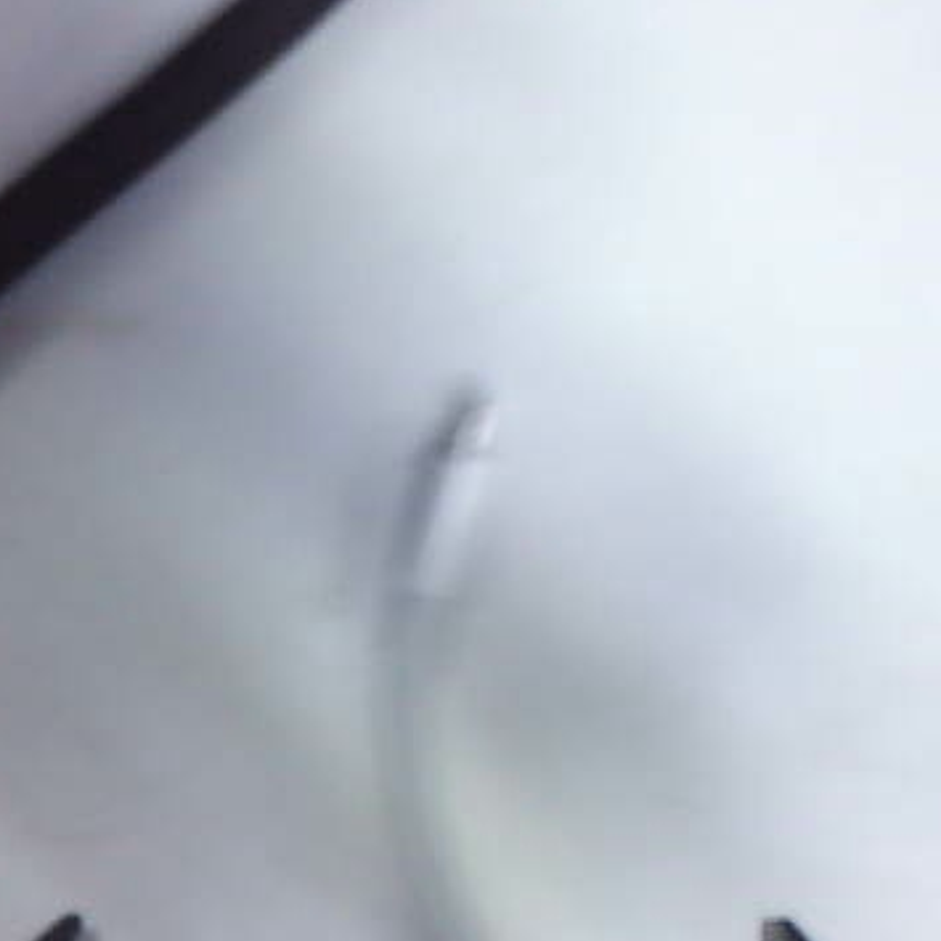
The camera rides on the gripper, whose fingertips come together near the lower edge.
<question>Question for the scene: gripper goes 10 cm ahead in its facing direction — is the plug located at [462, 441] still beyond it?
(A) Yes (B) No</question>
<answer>(B) No</answer>
